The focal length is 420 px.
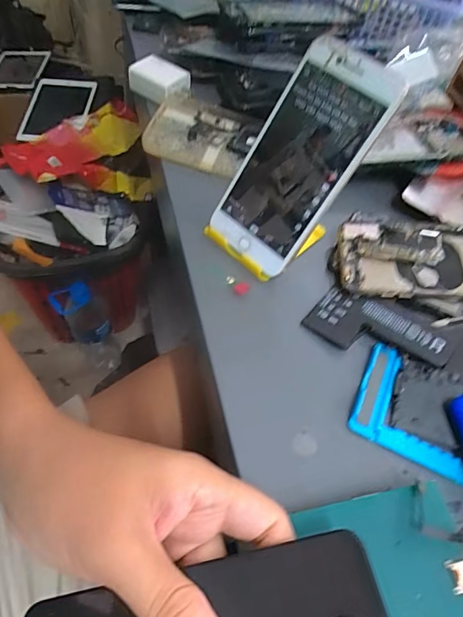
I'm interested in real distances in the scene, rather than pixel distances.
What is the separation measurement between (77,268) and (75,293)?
0.056 meters

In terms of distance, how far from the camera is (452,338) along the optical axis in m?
0.302

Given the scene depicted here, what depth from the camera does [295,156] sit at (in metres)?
0.301

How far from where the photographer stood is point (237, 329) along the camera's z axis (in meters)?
0.311

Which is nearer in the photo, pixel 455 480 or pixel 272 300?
pixel 455 480

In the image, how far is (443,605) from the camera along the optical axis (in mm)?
211

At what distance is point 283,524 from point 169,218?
0.709 metres

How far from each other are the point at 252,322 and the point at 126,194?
64.9cm

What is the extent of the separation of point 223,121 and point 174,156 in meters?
0.063

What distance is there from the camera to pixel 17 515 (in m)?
0.193

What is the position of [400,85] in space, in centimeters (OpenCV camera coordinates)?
(10.4, -13.7, 26.0)

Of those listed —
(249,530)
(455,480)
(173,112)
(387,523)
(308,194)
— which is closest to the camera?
(249,530)

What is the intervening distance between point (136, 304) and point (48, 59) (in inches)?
39.17

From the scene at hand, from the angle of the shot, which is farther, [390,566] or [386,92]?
[386,92]

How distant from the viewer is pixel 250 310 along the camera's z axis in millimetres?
317

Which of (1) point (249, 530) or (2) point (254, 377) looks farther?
(2) point (254, 377)

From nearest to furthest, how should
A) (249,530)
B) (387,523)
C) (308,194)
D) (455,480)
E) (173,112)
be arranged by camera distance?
(249,530) → (387,523) → (455,480) → (308,194) → (173,112)

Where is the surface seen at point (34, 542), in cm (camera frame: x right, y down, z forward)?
(-8.7, 10.4, 18.8)

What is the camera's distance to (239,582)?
0.637 feet

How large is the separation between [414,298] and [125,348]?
0.831 m

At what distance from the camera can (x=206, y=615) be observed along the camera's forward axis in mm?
176

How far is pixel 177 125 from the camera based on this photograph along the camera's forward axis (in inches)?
16.25

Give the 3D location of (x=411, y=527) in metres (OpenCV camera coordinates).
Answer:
(0.098, 0.119, 0.230)
